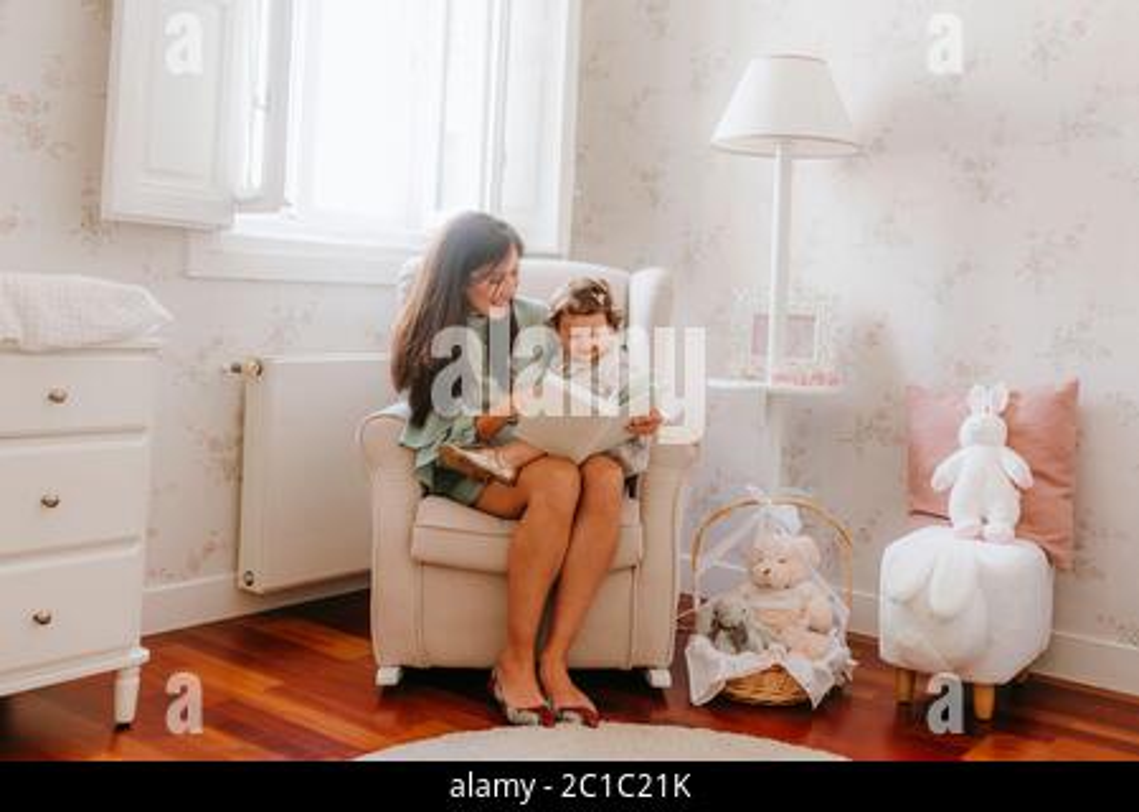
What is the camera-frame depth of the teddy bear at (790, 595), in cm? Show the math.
Opposite edges: (790, 534), (790, 654)
Actual size parallel to the image plane ≈ 24.8 cm
Size in pixels = 654 - 534 = 120 px
Focal length ≈ 1150 px
Depth = focal length × actual size / size in pixels = 1150 × 24.8 / 120 = 237.7 cm
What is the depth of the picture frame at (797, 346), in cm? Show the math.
Opposite edges: (731, 327), (839, 327)
Actual size parallel to the image plane ≈ 26.6 cm
Size in pixels = 839 - 731 = 108 px
Depth = focal length × actual size / size in pixels = 1150 × 26.6 / 108 = 283.2 cm
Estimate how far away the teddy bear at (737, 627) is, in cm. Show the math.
Opposite edges: (700, 630), (764, 631)
Actual size parallel to the image plane ≈ 13.1 cm
Size in pixels = √((764 - 700)² + (631 - 630)²) = 64 px
Depth = focal length × actual size / size in pixels = 1150 × 13.1 / 64 = 235.4 cm
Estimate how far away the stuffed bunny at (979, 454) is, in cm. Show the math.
Opposite edges: (1005, 385), (957, 535)
Actual size parallel to the image plane ≈ 33.2 cm
Size in pixels = √((1005 - 957)² + (535 - 385)²) = 157 px
Depth = focal length × actual size / size in pixels = 1150 × 33.2 / 157 = 243.2 cm
